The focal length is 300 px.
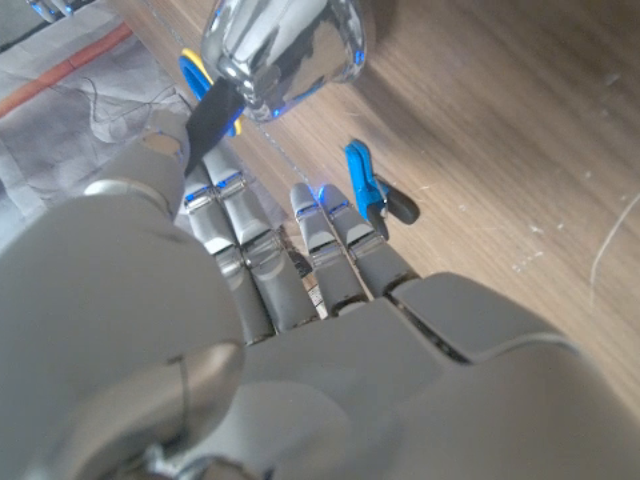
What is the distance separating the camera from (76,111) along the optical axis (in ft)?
2.170

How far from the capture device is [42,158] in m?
0.629

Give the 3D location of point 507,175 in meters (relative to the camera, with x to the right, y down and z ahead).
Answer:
(0.087, -0.028, 0.149)

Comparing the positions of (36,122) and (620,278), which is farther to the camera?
(36,122)

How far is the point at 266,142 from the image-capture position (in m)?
0.422

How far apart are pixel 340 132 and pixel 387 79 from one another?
0.078 metres

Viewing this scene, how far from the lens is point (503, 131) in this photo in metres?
0.135

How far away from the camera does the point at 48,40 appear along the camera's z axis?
2.264 ft

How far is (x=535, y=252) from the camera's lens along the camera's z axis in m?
0.167

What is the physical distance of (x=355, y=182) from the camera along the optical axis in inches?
9.75

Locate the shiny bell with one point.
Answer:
(283, 47)

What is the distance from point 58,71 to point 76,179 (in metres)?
0.267

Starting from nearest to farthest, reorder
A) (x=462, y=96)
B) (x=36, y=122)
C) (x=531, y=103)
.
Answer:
(x=531, y=103)
(x=462, y=96)
(x=36, y=122)

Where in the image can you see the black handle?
(211,112)

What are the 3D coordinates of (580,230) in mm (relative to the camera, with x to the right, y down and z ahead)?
(111, -4, 138)

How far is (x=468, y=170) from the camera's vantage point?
165 mm

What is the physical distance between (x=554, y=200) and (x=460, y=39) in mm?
74

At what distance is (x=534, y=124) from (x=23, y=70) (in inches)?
40.19
